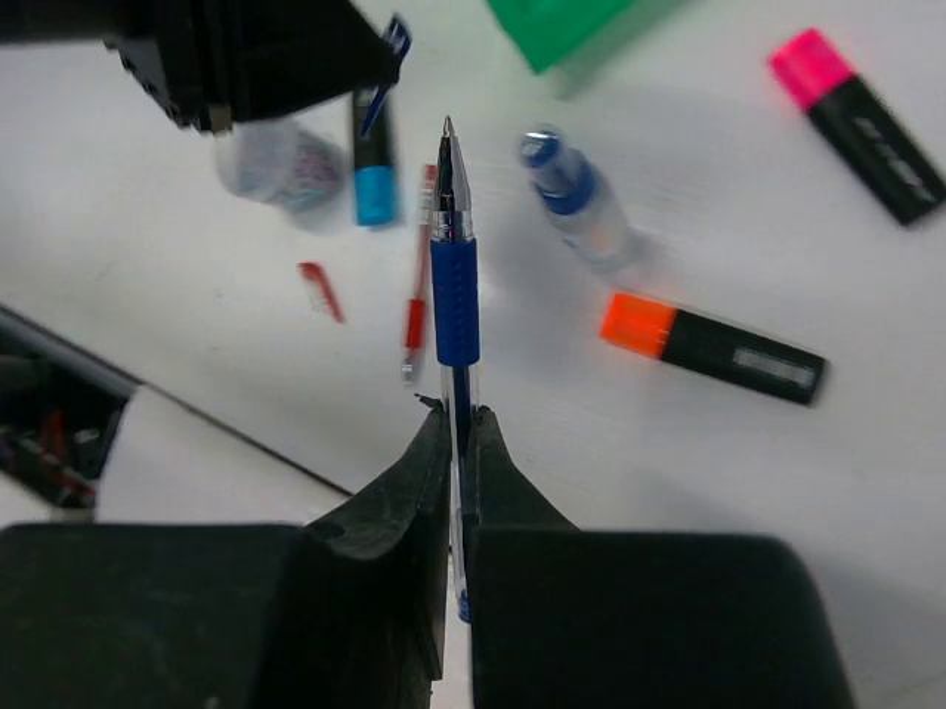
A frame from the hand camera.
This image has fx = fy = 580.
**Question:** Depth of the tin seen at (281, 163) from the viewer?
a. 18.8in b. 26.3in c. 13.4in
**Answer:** c

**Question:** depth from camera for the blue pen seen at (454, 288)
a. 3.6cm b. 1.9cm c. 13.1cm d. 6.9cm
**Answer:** c

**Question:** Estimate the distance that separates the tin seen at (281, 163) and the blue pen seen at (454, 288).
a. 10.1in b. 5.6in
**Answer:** a

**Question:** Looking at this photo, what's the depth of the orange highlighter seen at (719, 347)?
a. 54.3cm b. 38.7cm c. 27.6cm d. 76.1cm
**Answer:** c

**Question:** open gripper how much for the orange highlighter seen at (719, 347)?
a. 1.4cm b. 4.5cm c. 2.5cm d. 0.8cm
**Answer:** c

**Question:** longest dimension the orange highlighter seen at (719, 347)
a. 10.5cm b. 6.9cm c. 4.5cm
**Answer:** a

